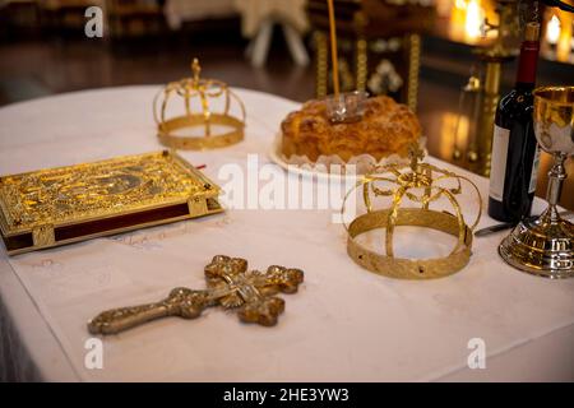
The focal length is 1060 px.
Where along the depth axis is the wine bottle located at (517, 140), counting from the camera in m?
It's roughly 1.54 m from the lens.

the glazed bread crust located at (351, 137) vs the ornate gold ornament located at (216, 293), which is further away
The glazed bread crust is further away.

Quick one: depth of the bottle label located at (499, 162) in m?
Roughly 1.56 m.

Let me know the depth of the golden crown located at (416, 217). (in m)
Around 1.57 m.

Is it more than 0.7 m from the camera to the spot at pixel (462, 292)? (Y/N)
Y

